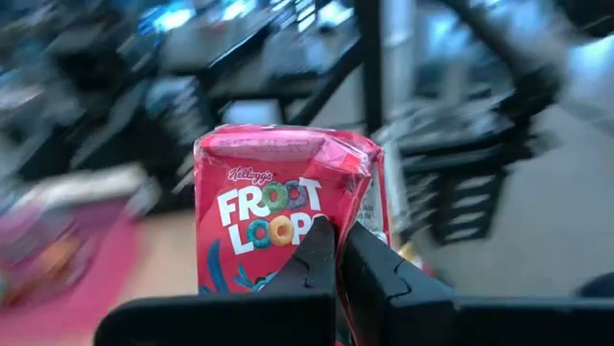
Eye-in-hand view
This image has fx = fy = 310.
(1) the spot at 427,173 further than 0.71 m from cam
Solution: no
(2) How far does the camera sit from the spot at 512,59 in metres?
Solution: The depth is 0.454 m.
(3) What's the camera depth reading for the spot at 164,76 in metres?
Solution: About 0.404 m from the camera.
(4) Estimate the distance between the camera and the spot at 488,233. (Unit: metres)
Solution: 0.603 m, roughly.
